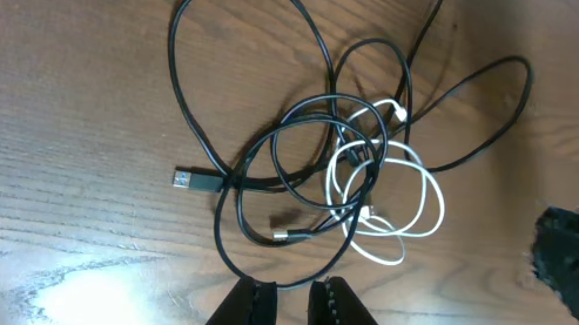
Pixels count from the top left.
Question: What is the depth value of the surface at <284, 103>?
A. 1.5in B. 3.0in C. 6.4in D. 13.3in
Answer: D

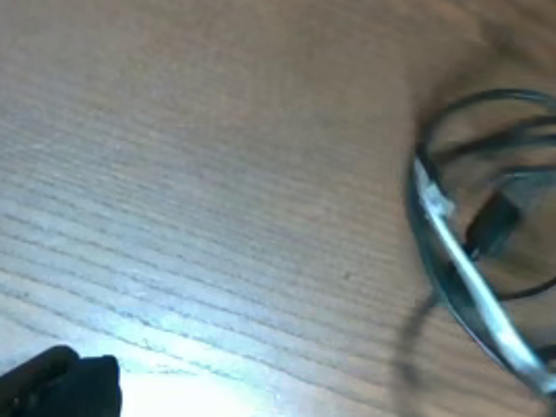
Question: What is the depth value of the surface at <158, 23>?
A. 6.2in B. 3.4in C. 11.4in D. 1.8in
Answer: C

